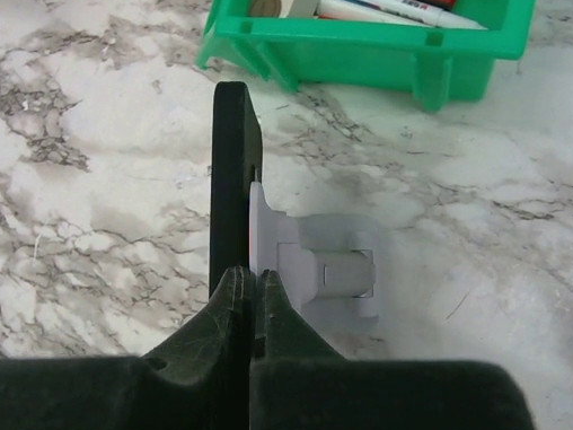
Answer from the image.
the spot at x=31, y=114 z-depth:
358 mm
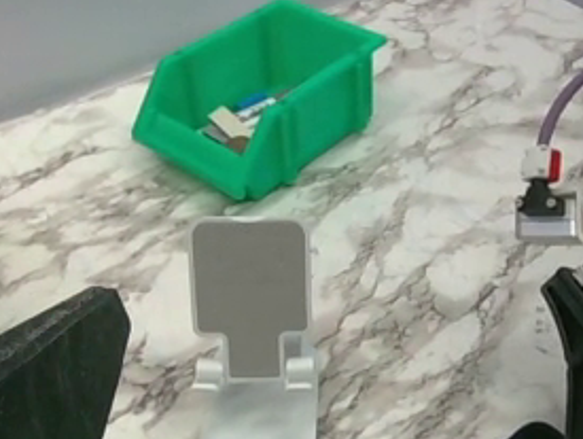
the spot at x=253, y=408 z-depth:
506 mm
